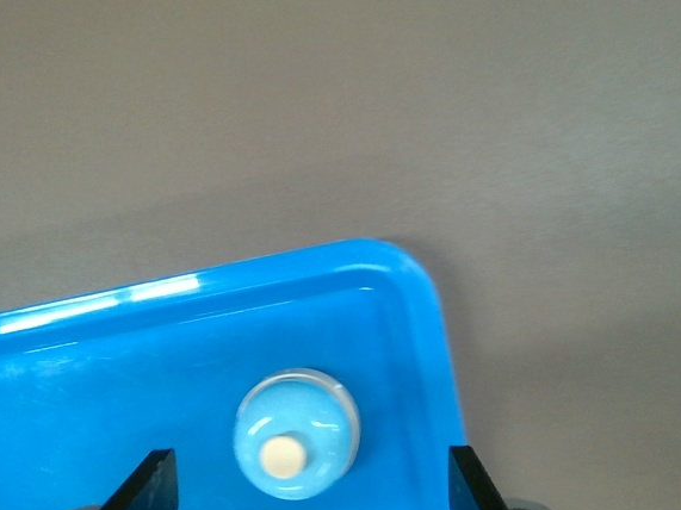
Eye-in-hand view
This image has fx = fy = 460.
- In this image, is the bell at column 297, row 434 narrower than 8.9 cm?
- Yes.
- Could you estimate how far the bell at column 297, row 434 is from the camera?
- About 21.7 cm from the camera.
